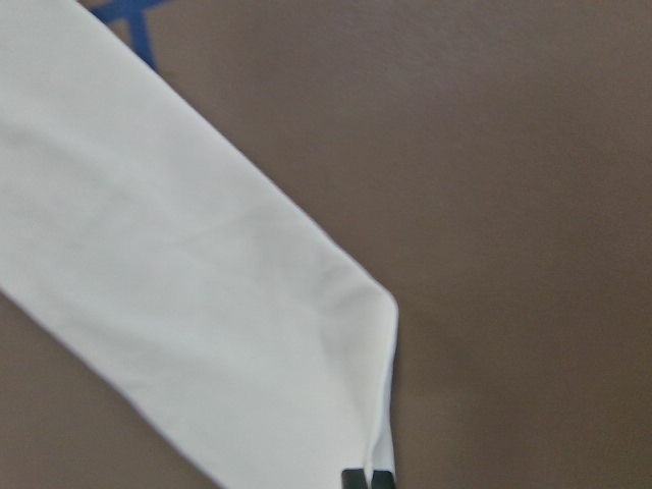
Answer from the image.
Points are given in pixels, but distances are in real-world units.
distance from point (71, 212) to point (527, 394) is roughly 9 inches
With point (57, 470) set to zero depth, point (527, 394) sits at -2 inches.
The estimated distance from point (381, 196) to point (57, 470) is 9 inches.
